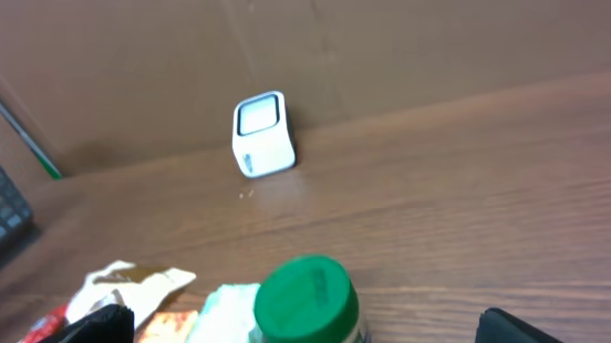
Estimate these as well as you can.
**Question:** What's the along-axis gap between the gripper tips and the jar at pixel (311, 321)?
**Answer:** 8.9 cm more.

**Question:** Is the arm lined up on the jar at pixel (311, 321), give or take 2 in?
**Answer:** No

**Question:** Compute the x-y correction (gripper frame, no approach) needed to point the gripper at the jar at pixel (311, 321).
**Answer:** Go 0.2 cm right and 8.5 cm down.

